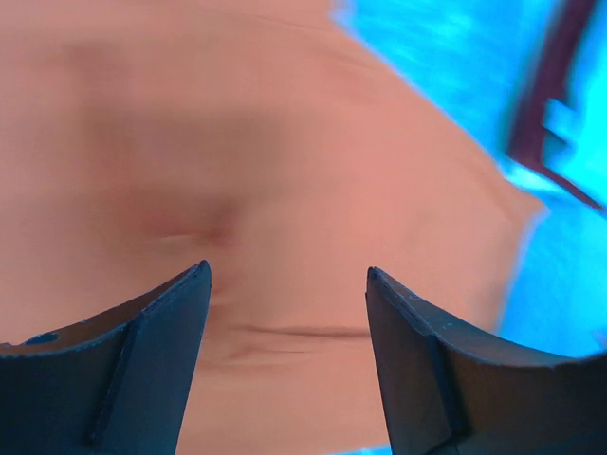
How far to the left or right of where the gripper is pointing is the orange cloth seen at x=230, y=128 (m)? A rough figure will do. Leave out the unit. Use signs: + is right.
-0.04
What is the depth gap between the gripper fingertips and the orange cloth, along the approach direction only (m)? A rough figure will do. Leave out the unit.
0.11
